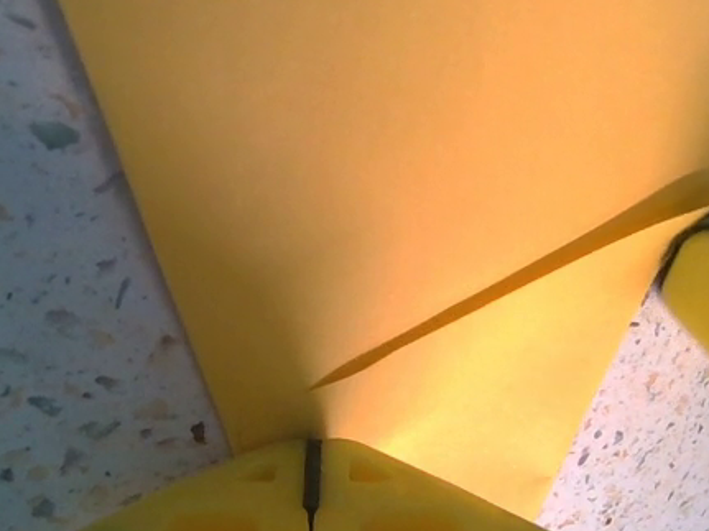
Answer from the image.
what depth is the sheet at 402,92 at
7.7 cm
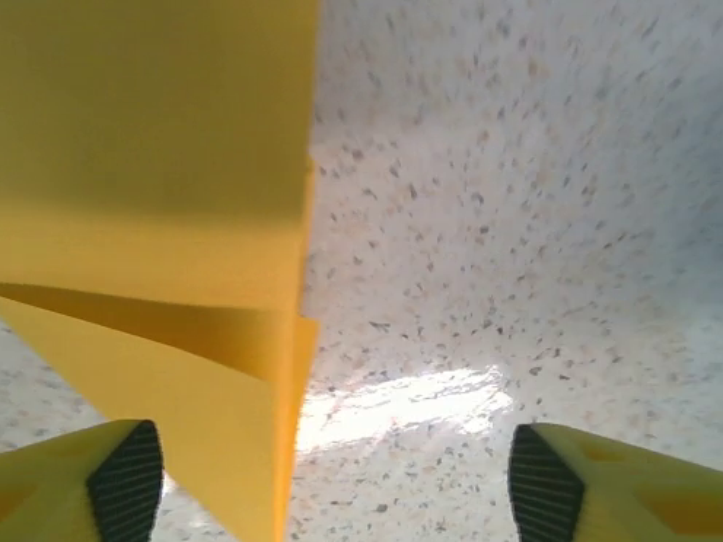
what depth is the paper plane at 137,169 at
14.8 cm
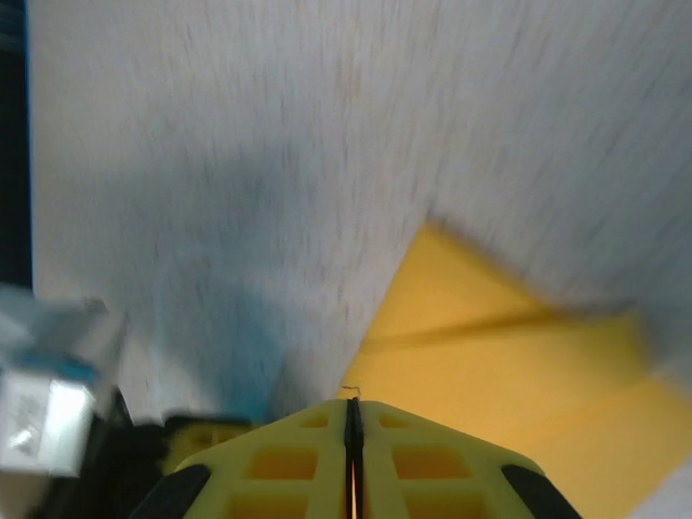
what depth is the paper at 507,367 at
13.0 cm
